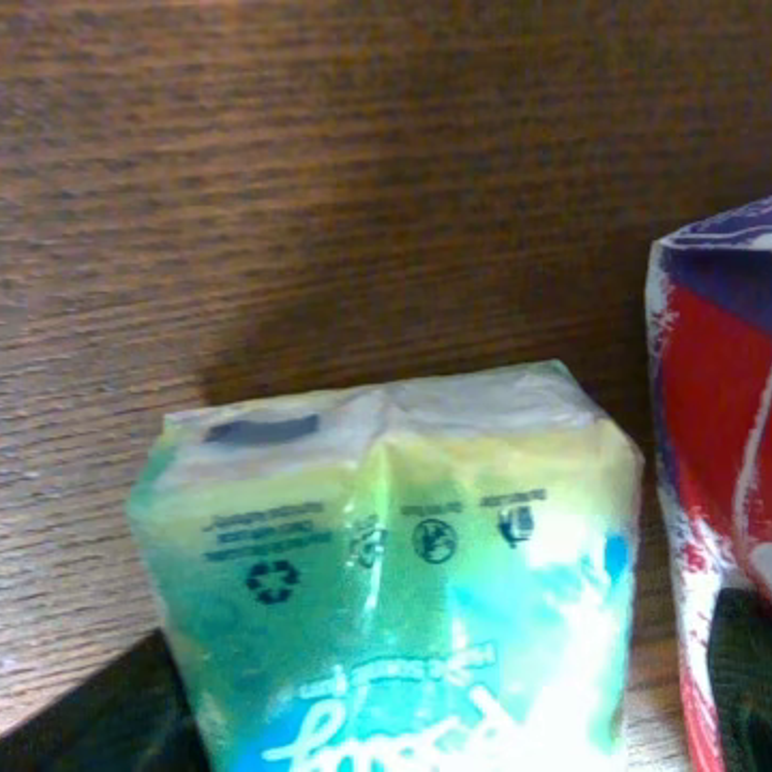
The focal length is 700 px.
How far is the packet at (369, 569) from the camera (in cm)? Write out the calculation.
Physical size ≈ 4.7 cm
Edge pixels: (152, 573), (632, 565)
Size in the image = √((632 − 152)² + (573 − 565)²) = 480 px
Distance = focal length × physical size ÷ size in the image = 700 × 4.7 ÷ 480 = 6.9 cm
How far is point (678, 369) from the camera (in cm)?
8.8
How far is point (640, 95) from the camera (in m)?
0.085
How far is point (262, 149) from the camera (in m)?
0.078
